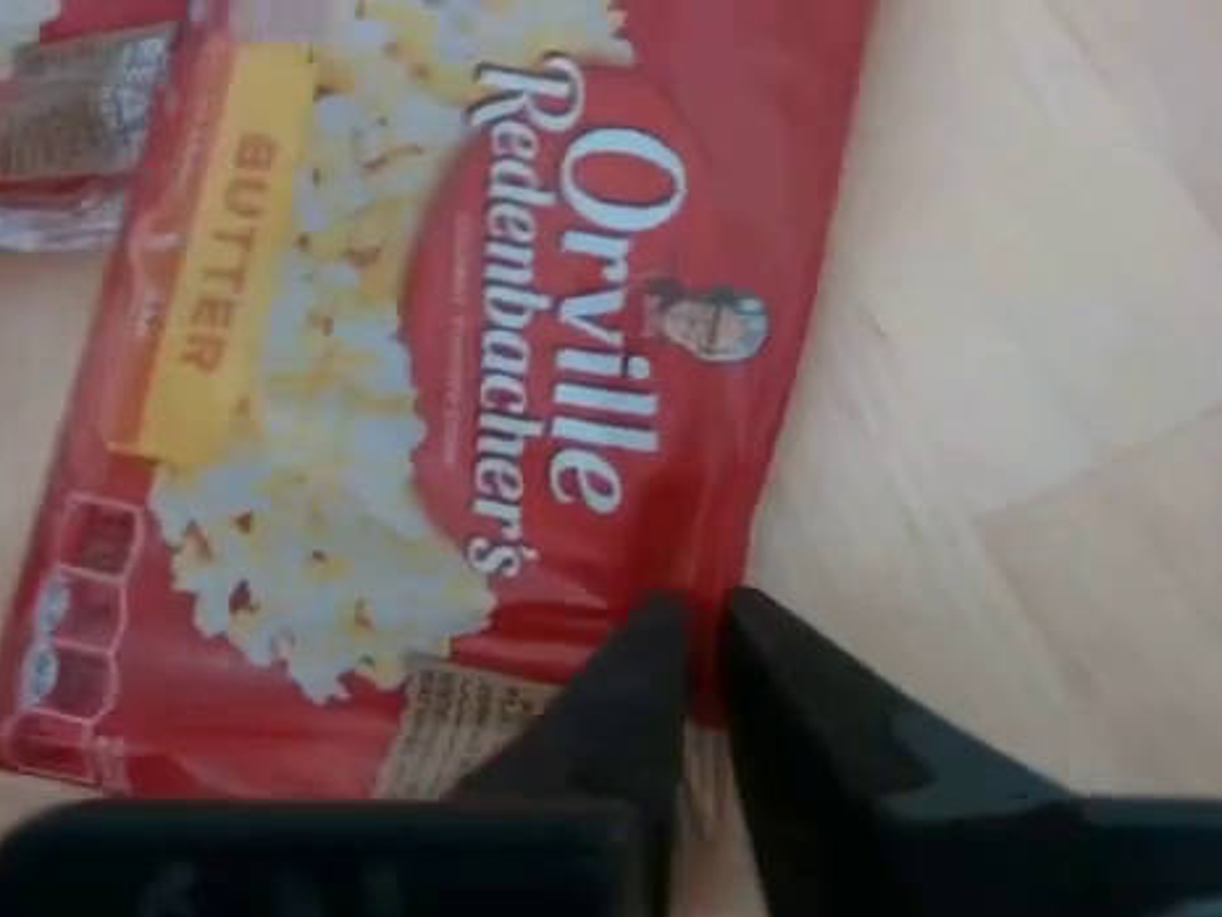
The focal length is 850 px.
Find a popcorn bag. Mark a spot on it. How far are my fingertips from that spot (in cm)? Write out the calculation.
Where the fingertips would meet: at (692, 622), depth ≈ 10.9 cm
Popcorn bag: at (434, 382), depth ≈ 11.1 cm
Forward = object depth - fingertip depth = 11.1 - 10.9 = 0.2 cm
Right of the fingertips ≈ -3.3 cm
Down from the fingertips ≈ -3.1 cm
Total distance = √(forward² + right² + down²) = √(0.2² + (-3.3)² + (-3.1)²) = 4.5 cm
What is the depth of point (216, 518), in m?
0.113
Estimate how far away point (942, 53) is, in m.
0.120
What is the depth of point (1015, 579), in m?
0.105
